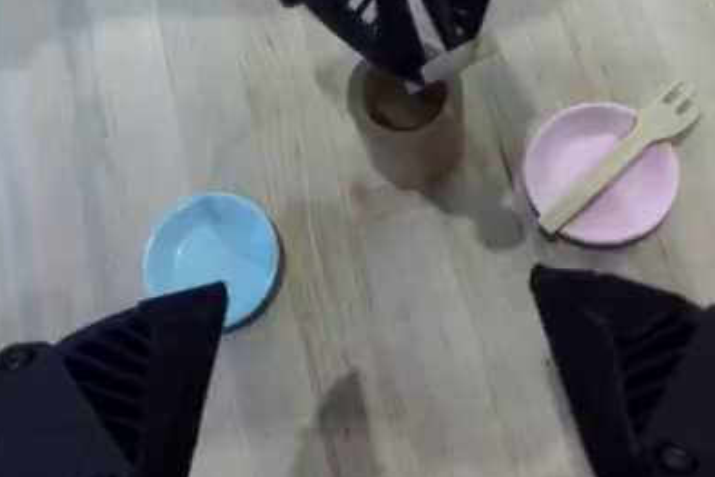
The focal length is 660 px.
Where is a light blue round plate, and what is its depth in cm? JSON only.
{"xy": [211, 243], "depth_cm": 38.2}
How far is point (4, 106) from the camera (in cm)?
43.1
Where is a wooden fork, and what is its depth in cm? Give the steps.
Position in the image: (666, 120)
Endpoints: (540, 222), (694, 99)
Apparent size = sqrt((694 - 540)^2 + (222 - 99)^2) = 197 px
Physical size ≈ 11.0 cm
Depth = focal length * physical size / apparent size = 660 * 11.0 / 197 = 36.9 cm
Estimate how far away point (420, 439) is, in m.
0.342
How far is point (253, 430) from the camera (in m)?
0.355
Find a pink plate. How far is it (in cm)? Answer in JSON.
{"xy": [577, 138], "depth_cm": 36.6}
